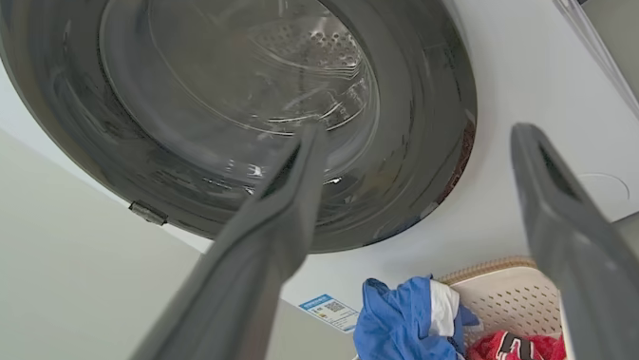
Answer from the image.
Q1. Tell me the distance between the camera and the spot at (484, 42). Answer in m. Number only.
A1. 0.432

Q2. the depth at the spot at (280, 92)? Answer in m. Number only.
A2. 0.585

Q3. How far from the camera would you say the spot at (178, 200) is? Answer in m. Number only.
A3. 0.661

Q4. What is the distance between the camera and the spot at (150, 116)? Answer in m. Number only.
A4. 0.626

Q5. Tell me if the spot at (461, 109) is beyond 0.3 meters from the camera. Return a boolean.
A5. true

Q6. What's the distance between the spot at (155, 111) and the spot at (150, 116)? Answer in m. Number only.
A6. 0.008

